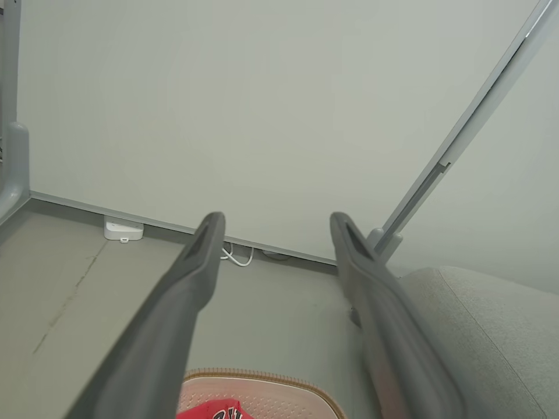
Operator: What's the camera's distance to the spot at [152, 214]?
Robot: 29.5 inches
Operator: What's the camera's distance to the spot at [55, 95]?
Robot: 22.3 inches
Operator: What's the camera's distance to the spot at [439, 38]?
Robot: 23.1 inches
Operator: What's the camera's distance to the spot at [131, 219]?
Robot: 29.4 inches
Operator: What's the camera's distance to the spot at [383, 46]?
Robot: 23.0 inches
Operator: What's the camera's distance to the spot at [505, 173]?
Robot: 31.6 inches
